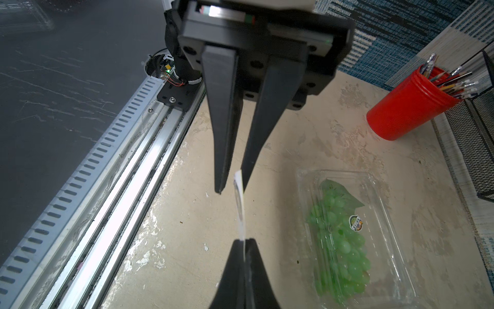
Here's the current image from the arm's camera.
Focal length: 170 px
Does the TCP fall short of the round label @ column 355, row 222 after 9 cm along its heading? Yes or no?
Yes
In this picture, the round label @ column 355, row 222 is left of the gripper or right?
right
